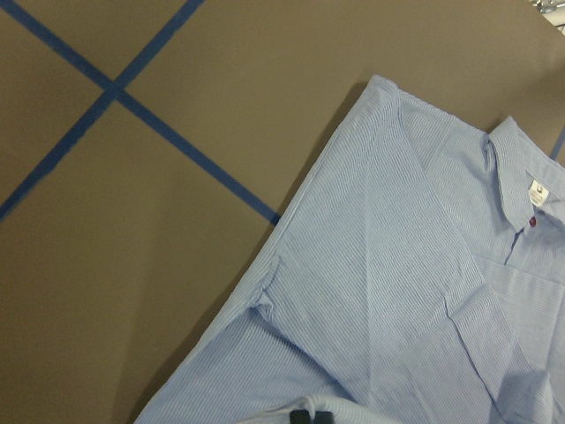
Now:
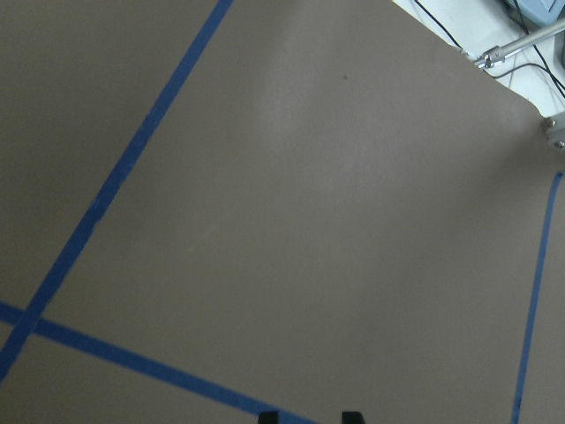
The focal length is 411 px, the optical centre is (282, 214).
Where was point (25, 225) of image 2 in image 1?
[121, 20]
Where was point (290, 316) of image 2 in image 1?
[310, 150]
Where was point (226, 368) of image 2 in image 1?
[252, 172]
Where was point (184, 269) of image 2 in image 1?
[233, 88]
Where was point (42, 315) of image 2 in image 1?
[125, 89]
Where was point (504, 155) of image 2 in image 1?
[529, 77]
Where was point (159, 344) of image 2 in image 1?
[205, 138]
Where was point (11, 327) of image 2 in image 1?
[101, 90]
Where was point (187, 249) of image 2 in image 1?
[238, 73]
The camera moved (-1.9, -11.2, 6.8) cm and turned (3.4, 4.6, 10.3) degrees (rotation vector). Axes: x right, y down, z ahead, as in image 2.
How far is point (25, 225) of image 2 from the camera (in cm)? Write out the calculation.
Match in image 1: (121, 20)
Lens distortion: small
Without the rotation = (121, 20) rotated by (-3.4, -4.6, -10.3) degrees = (55, 77)
Disparity in y = 77 - 225 = -148 px
Pixels from centre = 77 - 214 = -137 px
Depth = (focal length * move down - pixels from centre * move ahead) / disparity = (411 * (-11.2) - (-137) * 6.8) / (-148) = (-4603.2 - (-931.6)) / (-148) = -3671.6 / (-148) = 24.8 cm
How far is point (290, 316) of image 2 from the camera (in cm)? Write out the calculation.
Match in image 1: (310, 150)
Lens distortion: small
Without the rotation = (310, 150) rotated by (-3.4, -4.6, -10.3) degrees = (267, 174)
Disparity in y = 174 - 316 = -142 px
Pixels from centre = 174 - 214 = -40 px
Depth = (focal length * move down - pixels from centre * move ahead) / disparity = (411 * (-11.2) - (-40) * 6.8) / (-142) = (-4603.2 - (-272)) / (-142) = -4331.2 / (-142) = 30.5 cm
